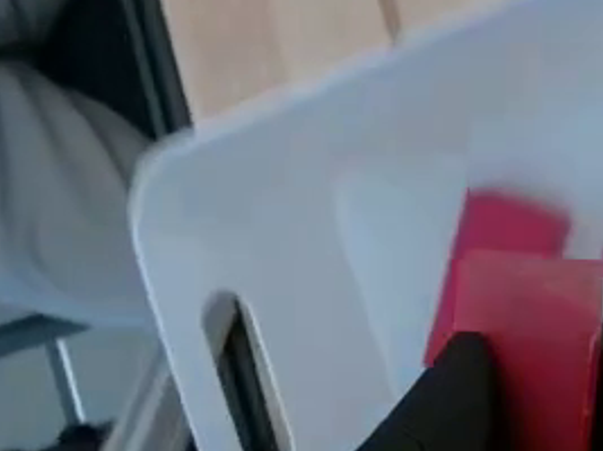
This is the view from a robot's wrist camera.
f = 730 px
Q: Determine the distance from the spot at [355, 192] to the red block at [529, 334].
(A) 51.2 centimetres
(B) 29.0 centimetres
(C) 16.4 centimetres
A: (C) 16.4 centimetres
Q: Determine the distance from the spot at [330, 111] to the spot at [306, 348].
(A) 7.2 centimetres
(B) 10.6 centimetres
A: (A) 7.2 centimetres
Q: Determine the distance from the spot at [296, 199] to the spot at [181, 213].
(A) 7.0 centimetres
(B) 4.6 centimetres
A: (B) 4.6 centimetres
Q: Determine the distance from the spot at [179, 167] to the spot at [398, 100].
(A) 7.2 centimetres
(B) 14.3 centimetres
(C) 28.6 centimetres
A: (A) 7.2 centimetres
Q: Estimate depth: the red block at [529, 334].
(A) 72.4 centimetres
(B) 8.8 centimetres
(C) 17.8 centimetres
(D) 35.9 centimetres
A: (B) 8.8 centimetres
